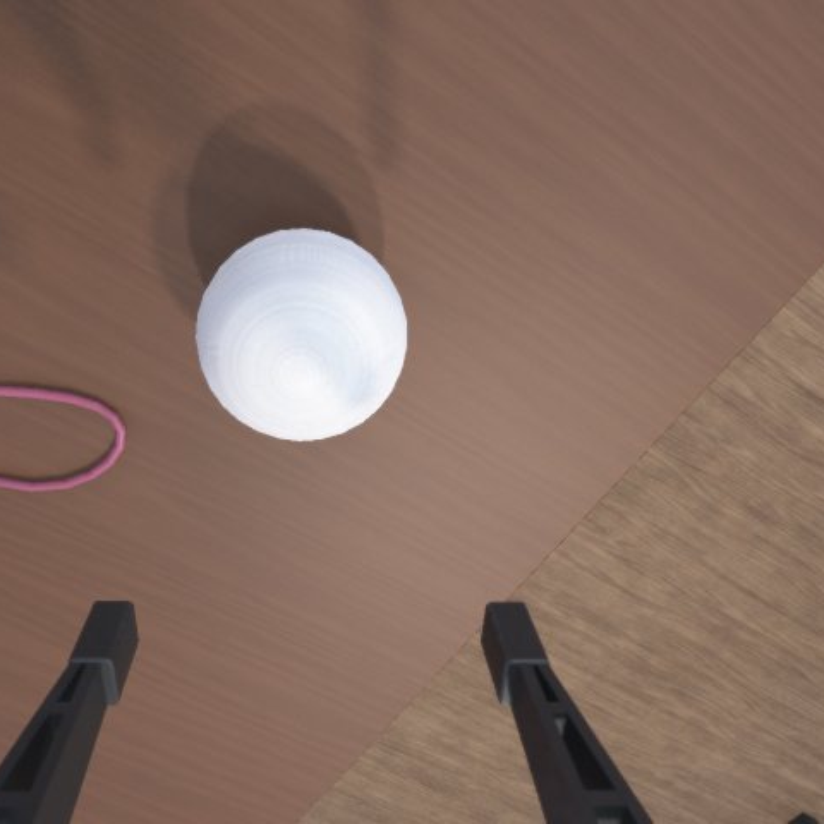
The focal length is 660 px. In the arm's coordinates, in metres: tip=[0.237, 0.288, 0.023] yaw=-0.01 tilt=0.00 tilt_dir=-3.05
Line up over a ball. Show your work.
Ball: at (301, 335)
Where the gripper would land: (312, 404)
Gap right in the picture ≈ -0.002 m
Gap up in the picture ≈ 0.050 m
Picture right, in the arm's axes = (cos(yaw), sin(yaw)) = (cos(-0.01), sin(-0.01)) = (1.000, -0.010)
Picture up, in the arm's axes = (-sin(yaw), cos(yaw)) = (0.010, 1.000)
Move = gap right · picture right + gap up · picture up = -0.002 · (1.000, -0.010) + 0.050 · (0.010, 1.000) = (-0.002, 0.050) m
Target = tip + move = (0.237, 0.288) + (-0.002, 0.050) = (0.235, 0.338) m
Distance to move = √((-0.002)² + 0.050²) = 0.050 m
Lined up to begin with (within 0.02 m)? 0.050 ≥ 0.02, so no
